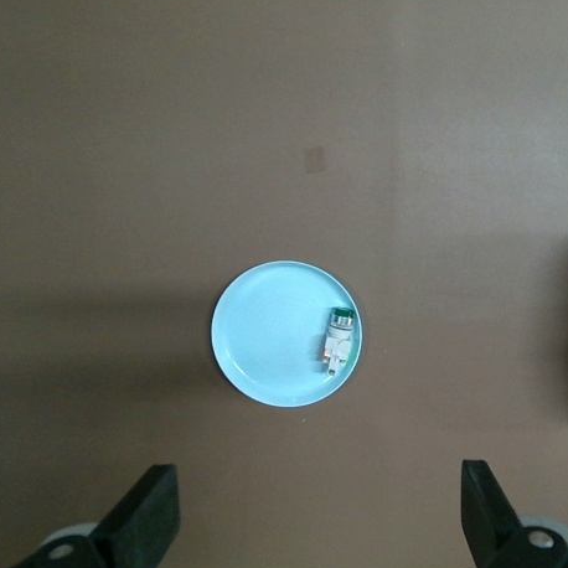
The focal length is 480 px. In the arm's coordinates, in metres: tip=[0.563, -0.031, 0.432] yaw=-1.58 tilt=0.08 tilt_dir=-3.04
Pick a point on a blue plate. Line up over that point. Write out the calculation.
Blue plate: pixel (272, 311)
Going straight down, the gripper lands at: (341, 285)
Offset right in the picture ≈ -0.088 m
Offset up in the picture ≈ -0.033 m
Picture right, in the arm's axes = (cos(yaw), sin(yaw)) = (cos(-1.58), sin(-1.58)) = (-0.009, -1.000)
Picture up, in the arm's axes = (-sin(yaw), cos(yaw)) = (1.000, -0.009)
Move = offset right × picture right + offset up × picture up = -0.088 × (-0.009, -1.000) + (-0.033) × (1.000, -0.009) = (-0.032, 0.088) m
New position = tip + move = (0.563, -0.031) + (-0.032, 0.088) = (0.531, 0.057) m
Distance to move = √((-0.032)² + 0.088²) = 0.094 m
Lined up before moving (within 0.02 m)? 0.094 ≥ 0.02, so no
